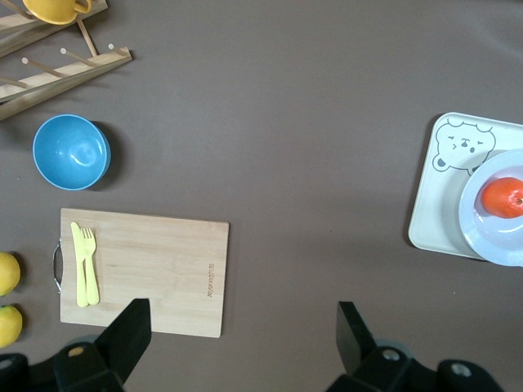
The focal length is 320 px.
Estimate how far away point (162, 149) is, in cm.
60.9
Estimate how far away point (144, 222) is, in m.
0.614
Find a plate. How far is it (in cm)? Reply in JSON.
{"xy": [478, 224], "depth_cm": 61.4}
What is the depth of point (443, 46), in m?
0.579
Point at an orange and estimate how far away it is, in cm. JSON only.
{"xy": [502, 197], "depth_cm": 54.6}
